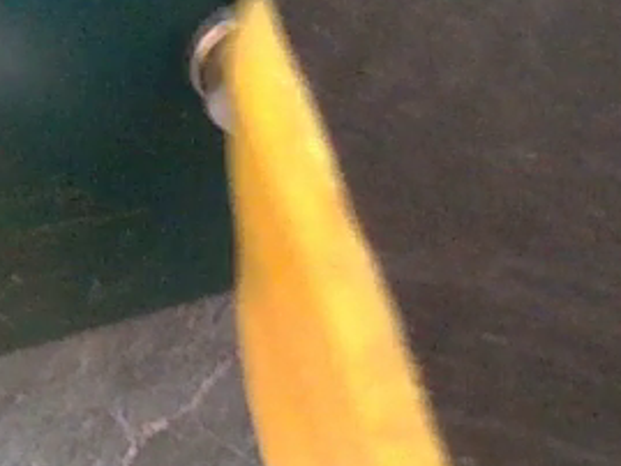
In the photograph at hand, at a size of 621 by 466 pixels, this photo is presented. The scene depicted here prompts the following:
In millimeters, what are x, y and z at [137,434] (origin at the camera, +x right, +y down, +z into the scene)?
(-22, 25, 111)

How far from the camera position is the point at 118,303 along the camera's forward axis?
11.6 centimetres

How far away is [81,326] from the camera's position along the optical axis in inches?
4.57

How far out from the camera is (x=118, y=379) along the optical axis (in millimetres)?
115

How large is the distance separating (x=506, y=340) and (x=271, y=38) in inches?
0.95

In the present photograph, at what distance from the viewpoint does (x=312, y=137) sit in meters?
0.05

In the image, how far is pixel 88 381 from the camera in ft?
0.37

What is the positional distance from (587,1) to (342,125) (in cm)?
1.5

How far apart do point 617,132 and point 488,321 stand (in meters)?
0.01

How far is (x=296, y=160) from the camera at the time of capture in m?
0.05

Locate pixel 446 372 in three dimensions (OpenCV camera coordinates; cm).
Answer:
(0.7, 0.7, 4.6)

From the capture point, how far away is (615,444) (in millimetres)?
40

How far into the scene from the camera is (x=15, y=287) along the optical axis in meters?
0.10

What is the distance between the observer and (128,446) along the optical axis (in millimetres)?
109

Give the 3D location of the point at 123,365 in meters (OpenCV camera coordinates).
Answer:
(-0.024, 0.017, 0.116)

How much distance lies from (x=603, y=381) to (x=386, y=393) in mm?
12
